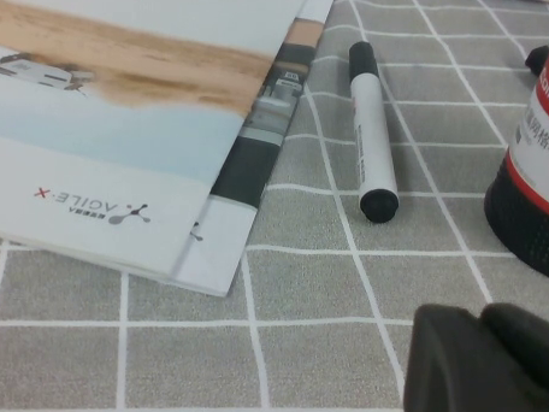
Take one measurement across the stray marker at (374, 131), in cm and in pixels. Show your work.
True span ≈ 1.4 cm
Edge pixels: (356, 133), (387, 131)
Apparent span = √((387 - 356)² + (133 - 131)²) = 31 px
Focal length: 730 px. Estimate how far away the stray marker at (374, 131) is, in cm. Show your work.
Depth = focal length × true span / apparent span = 730 × 1.4 / 31 = 33.0 cm
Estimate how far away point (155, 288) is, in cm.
27.7
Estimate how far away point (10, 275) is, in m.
0.285
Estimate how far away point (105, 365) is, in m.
0.252
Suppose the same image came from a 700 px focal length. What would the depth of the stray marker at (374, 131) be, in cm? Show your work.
Depth = focal length × true span / apparent span = 700 × 1.4 / 31 = 31.6 cm
